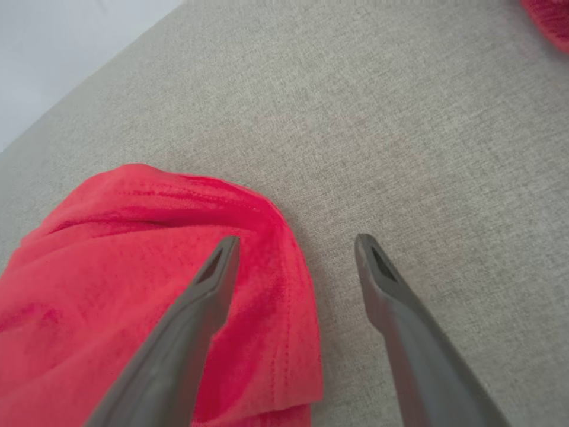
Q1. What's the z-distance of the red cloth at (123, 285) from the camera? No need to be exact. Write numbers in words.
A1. Fourteen centimetres

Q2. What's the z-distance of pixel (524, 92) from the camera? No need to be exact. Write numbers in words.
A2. Twelve centimetres

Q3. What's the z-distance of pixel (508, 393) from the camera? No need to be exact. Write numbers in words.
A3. Nine centimetres

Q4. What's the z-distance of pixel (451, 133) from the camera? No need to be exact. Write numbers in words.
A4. Thirteen centimetres

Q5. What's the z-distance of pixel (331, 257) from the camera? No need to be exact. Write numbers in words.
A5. Thirteen centimetres

